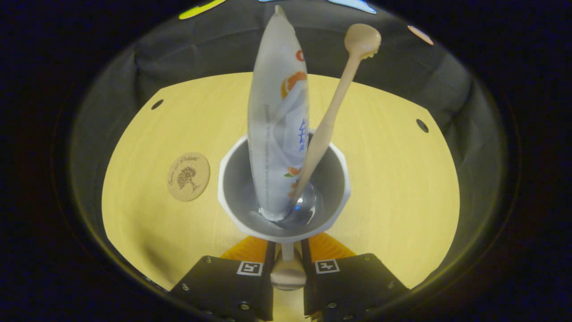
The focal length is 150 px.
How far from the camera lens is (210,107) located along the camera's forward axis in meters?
0.26

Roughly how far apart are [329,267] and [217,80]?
0.50m

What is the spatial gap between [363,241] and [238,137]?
0.26m

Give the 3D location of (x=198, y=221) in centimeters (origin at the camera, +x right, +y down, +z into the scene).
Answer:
(-11.8, 7.3, 17.3)

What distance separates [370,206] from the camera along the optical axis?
181 millimetres

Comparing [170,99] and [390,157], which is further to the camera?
[170,99]

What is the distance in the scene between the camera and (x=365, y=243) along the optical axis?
0.528ft

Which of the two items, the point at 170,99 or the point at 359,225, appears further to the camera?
the point at 170,99

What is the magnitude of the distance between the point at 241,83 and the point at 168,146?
0.792 feet

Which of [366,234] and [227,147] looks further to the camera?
[227,147]

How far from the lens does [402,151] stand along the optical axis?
21.4cm

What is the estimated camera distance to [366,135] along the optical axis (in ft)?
0.75

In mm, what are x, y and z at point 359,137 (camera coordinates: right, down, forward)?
(134, -73, 226)

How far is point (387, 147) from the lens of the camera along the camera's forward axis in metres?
0.22

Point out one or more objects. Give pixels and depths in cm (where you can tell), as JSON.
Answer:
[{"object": "toothpaste", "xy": [278, 120]}, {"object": "cup", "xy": [332, 210]}, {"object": "coaster", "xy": [188, 176], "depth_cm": 20.2}]

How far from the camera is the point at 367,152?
0.21 metres

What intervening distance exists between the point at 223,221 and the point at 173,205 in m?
0.10

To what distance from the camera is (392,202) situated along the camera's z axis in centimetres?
18.0
